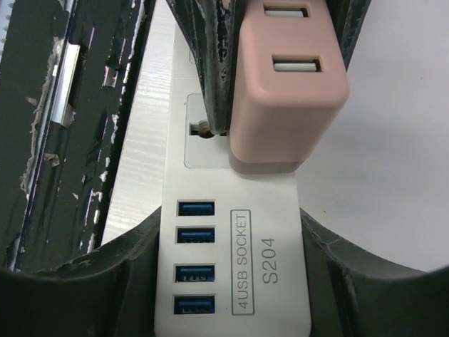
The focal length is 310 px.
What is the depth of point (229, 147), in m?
0.103
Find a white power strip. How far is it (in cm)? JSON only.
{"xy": [231, 297], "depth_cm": 9.6}
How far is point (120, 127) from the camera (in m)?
0.258
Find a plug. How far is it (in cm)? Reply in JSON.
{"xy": [291, 95], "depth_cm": 7.1}
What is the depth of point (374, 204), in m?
0.239
